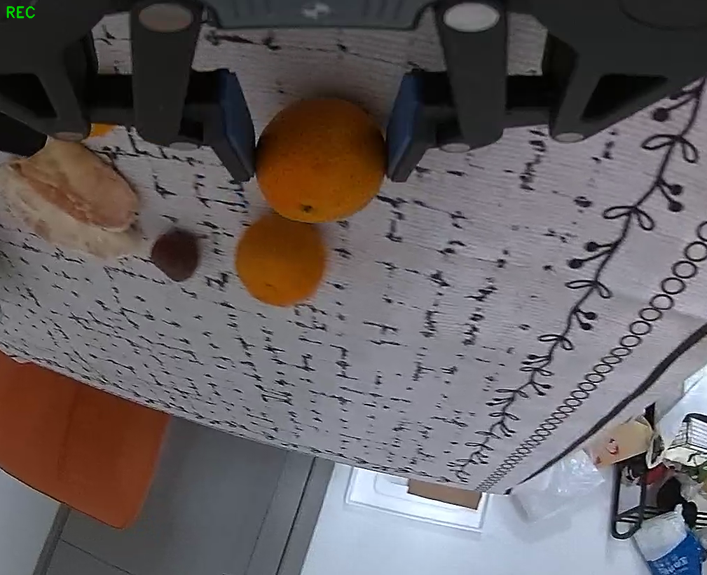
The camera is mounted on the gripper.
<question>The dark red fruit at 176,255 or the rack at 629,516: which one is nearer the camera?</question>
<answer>the dark red fruit</answer>
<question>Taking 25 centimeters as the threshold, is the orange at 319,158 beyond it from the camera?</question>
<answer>no</answer>
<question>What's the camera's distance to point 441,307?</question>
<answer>~24.0 centimeters</answer>
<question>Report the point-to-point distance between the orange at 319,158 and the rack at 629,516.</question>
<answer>~178.7 centimeters</answer>
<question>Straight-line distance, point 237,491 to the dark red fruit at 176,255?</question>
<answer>~155.7 centimeters</answer>
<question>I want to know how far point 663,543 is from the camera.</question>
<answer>~131.2 centimeters</answer>
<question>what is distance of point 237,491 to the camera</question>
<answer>~160.8 centimeters</answer>
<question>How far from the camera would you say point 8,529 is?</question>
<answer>~126.1 centimeters</answer>
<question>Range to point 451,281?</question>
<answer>~22.4 centimeters</answer>
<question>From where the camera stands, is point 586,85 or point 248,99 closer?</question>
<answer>point 586,85</answer>
